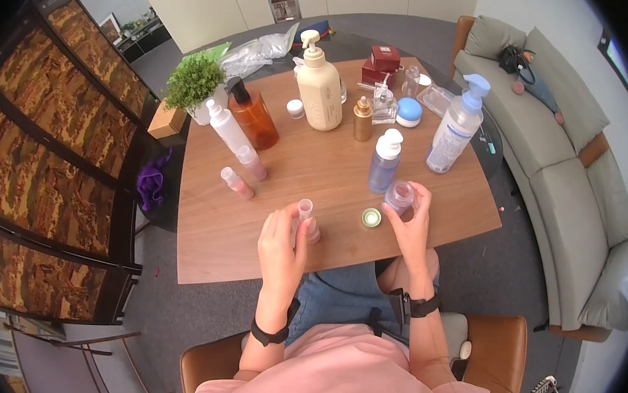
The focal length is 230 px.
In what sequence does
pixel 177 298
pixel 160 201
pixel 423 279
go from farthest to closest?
pixel 177 298, pixel 160 201, pixel 423 279

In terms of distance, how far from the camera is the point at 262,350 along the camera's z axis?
11.91 inches

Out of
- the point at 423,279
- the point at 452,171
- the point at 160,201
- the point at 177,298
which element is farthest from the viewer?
the point at 177,298

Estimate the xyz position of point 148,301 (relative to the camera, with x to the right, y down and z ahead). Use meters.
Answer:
(-1.055, 0.650, 1.047)

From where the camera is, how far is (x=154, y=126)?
23.01 inches

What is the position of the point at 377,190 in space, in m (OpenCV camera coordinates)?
(0.122, -0.013, 0.428)

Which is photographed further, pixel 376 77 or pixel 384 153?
pixel 376 77

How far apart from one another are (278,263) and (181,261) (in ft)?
1.02

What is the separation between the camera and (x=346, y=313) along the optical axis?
19.84 inches

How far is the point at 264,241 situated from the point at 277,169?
0.24 meters

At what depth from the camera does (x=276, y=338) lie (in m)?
0.31

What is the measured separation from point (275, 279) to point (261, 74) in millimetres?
696

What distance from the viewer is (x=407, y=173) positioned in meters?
0.44

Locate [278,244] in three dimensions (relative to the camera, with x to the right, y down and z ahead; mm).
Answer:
(-44, 61, 282)

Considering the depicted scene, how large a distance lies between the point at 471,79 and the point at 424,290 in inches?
13.54

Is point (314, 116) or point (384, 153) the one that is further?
point (314, 116)

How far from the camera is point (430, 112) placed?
49.8cm

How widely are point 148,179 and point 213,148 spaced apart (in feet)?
0.74

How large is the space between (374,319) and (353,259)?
0.21m

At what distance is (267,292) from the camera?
299 mm

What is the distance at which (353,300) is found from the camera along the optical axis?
511mm

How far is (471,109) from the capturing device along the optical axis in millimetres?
269

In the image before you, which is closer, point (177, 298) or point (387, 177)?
point (387, 177)
